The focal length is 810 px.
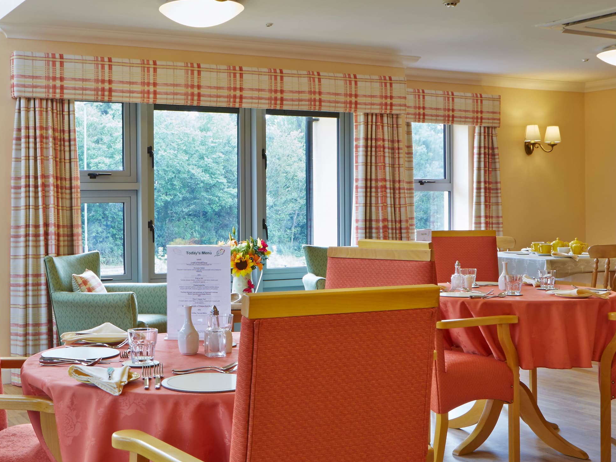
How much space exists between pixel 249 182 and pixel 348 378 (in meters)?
5.17

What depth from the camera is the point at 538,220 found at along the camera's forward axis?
8893mm

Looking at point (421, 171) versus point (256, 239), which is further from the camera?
point (421, 171)

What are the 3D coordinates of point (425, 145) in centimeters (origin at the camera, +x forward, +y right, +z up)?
(833, 116, 86)

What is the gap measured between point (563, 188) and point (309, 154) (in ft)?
11.0

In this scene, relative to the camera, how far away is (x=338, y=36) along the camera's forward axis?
633cm

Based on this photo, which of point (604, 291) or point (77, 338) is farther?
point (604, 291)

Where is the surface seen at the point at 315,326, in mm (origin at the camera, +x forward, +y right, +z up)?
(1636, 13, -190)

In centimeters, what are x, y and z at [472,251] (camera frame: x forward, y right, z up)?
(518, 100, -13)

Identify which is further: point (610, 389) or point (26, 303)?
point (26, 303)

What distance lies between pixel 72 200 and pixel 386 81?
2.99m

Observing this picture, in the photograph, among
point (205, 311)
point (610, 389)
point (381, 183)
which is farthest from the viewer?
point (381, 183)

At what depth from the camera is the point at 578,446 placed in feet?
14.8

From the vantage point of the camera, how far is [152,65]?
6.02 meters

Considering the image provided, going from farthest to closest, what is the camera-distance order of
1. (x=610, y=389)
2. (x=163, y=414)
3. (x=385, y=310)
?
(x=610, y=389) > (x=163, y=414) > (x=385, y=310)

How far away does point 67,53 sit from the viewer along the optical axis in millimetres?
5666

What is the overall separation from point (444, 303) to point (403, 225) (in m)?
3.08

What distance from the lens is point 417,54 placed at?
7241 mm

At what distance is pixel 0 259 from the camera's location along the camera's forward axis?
18.2ft

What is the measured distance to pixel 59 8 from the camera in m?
5.06

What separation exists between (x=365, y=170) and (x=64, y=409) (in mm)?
5169

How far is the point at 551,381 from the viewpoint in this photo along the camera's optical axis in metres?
6.10

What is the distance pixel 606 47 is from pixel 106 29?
389 centimetres
